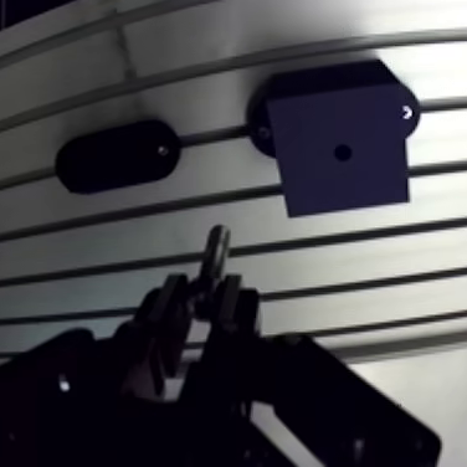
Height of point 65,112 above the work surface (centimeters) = 0.0
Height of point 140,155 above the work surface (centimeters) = 1.5
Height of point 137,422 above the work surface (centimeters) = 26.8
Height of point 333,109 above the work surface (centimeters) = 7.0
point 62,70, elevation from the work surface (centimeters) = 0.0
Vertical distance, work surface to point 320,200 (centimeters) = 7.1
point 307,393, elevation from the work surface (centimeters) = 24.3
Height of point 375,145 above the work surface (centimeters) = 7.0
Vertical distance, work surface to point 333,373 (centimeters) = 24.2
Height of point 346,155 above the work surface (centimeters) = 6.6
